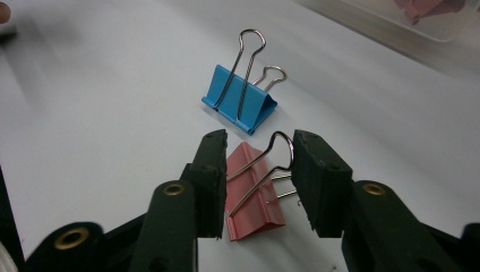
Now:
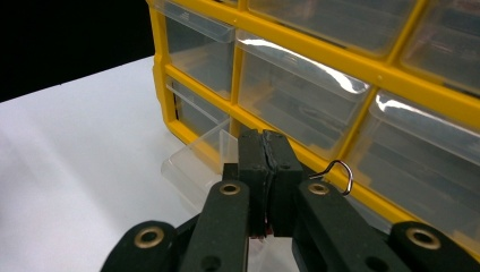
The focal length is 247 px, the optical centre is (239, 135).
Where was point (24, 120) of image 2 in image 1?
out of view
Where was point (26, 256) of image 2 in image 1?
[112, 62]
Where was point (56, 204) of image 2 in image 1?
[133, 18]
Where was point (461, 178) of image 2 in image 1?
out of view
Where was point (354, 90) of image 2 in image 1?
out of view
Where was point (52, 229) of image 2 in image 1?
[133, 39]
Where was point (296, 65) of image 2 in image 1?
out of view
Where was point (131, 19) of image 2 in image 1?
out of view
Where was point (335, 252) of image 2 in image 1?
on the gripper
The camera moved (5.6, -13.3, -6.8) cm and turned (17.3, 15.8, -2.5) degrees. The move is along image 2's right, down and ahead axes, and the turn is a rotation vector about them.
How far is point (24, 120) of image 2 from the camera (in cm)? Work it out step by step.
Match in image 1: out of view, so can't triangulate
Depth ~ 39.3 cm
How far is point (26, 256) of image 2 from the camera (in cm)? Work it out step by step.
Match in image 1: (112, 62)
Lens distortion: small
With the camera's turn undone = (112, 62) rotated by (-17.3, -15.8, 2.5) degrees = (21, 124)
Shift in y = 124 - 256 = -132 px
Pixels from centre = 124 - 135 = -11 px
Depth = (focal length * move down - pixels from centre * move ahead) / shift = (247 * (-13.3) - (-11) * (-6.8)) / (-132) = (-3285.1 - 74.8) / (-132) = -3359.9 / (-132) = 25.5 cm
